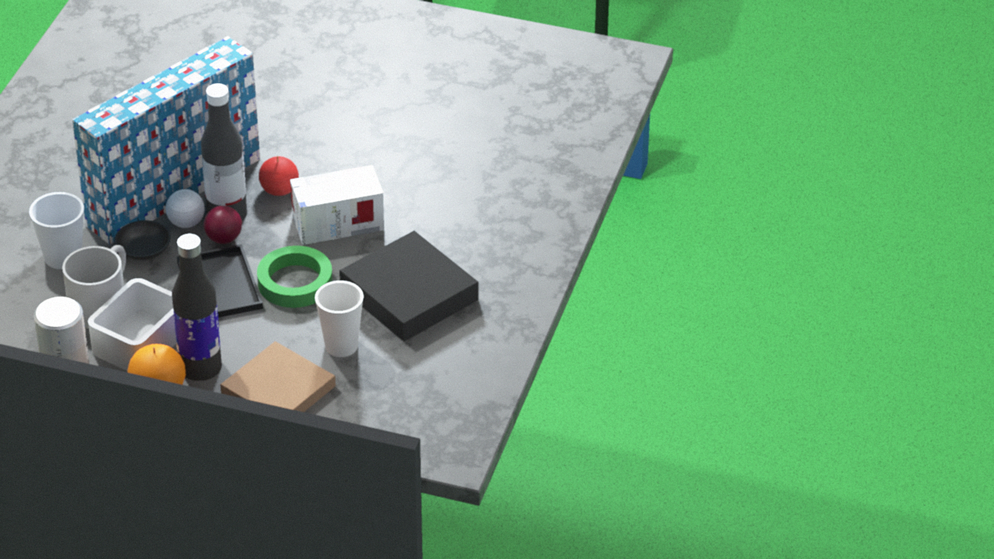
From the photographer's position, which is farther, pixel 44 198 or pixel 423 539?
pixel 423 539

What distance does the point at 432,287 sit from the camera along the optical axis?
388.6cm

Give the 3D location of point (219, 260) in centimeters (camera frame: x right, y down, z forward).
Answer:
(-40.5, -2.8, 397.7)

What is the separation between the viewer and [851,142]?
5.658 meters

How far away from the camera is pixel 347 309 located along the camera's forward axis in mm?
3832

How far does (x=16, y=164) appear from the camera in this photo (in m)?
4.144

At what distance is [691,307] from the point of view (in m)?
5.278

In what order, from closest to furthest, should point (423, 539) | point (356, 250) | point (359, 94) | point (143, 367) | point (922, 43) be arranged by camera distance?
point (143, 367), point (356, 250), point (359, 94), point (423, 539), point (922, 43)

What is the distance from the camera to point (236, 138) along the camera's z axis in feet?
12.972

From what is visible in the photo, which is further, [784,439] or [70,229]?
[784,439]

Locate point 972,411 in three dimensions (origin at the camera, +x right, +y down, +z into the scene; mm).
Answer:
(884, 244, 5067)

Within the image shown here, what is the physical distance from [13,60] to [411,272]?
219.9cm

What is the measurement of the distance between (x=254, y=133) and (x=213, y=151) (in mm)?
176

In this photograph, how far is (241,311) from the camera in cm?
389.6

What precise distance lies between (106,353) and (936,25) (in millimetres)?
2710

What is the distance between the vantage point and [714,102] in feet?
18.889

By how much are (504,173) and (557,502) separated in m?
0.945

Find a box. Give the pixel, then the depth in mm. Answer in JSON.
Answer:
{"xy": [279, 380], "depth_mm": 3764}
